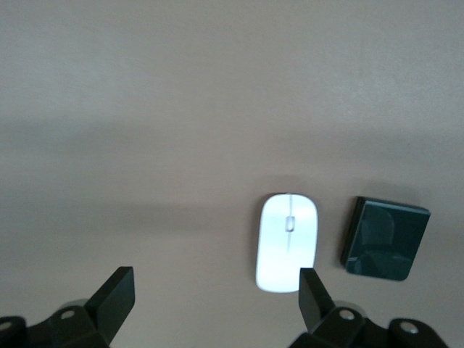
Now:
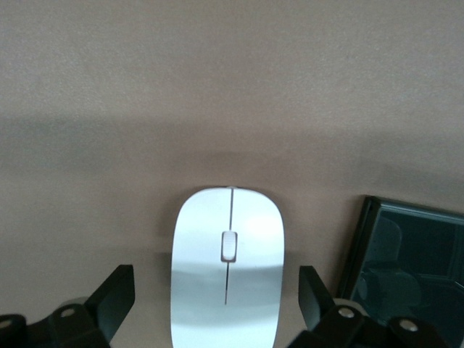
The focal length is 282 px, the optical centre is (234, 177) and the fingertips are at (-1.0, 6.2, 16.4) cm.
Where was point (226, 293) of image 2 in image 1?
[288, 247]
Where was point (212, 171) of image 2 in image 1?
[277, 185]
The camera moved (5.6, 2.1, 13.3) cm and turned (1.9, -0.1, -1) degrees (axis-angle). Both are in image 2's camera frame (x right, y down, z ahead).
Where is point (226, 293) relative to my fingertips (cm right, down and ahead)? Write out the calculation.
Same point in image 1: (288, 247)
Lens distortion: small
Corrected for the turn = (288, 247) rotated by (-1.9, 0.1, 1) degrees = (288, 258)
Shift in x = 288 - 226 = 62 px
Pixels from centre = 288 - 234 = 54 px
Depth = (focal length × move right - pixels from centre × move ahead) / shift = (282 × 5.6 - 54 × 13.3) / 62 = (1579.2 - 718.2) / 62 = 861 / 62 = 13.9 cm
Right of the camera = (x - centre x) × depth / focal length = (226 - 234) × 13.9 / 282 = -0.4 cm
Down from the camera = (y - centre y) × depth / focal length = (293 - 177) × 13.9 / 282 = 5.7 cm
Offset = (right, down, depth) - fingertips = (-0.4, 5.7, 13.9) - (-1.0, 6.2, 16.4) = (0.6, -0.5, -2.5) cm
Between the fingers? yes
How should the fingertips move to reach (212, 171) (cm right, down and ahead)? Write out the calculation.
Same point in image 1: (277, 185)
Lens distortion: small
Corrected for the turn = (277, 185) rotated by (-1.9, 0.1, 1) degrees = (277, 195)
Shift in x = 277 - 212 = 65 px
Pixels from centre = 277 - 234 = 43 px
Depth = (focal length × move right - pixels from centre × move ahead) / shift = (282 × 5.6 - 43 × 13.3) / 65 = (1579.2 - 571.9) / 65 = 1007.3 / 65 = 15.5 cm
Right of the camera = (x - centre x) × depth / focal length = (212 - 234) × 15.5 / 282 = -1.2 cm
Down from the camera = (y - centre y) × depth / focal length = (171 - 177) × 15.5 / 282 = -0.3 cm
Offset = (right, down, depth) - fingertips = (-1.2, -0.3, 15.5) - (-1.0, 6.2, 16.4) = (-0.2, -6.5, -0.9) cm
Between the fingers? no
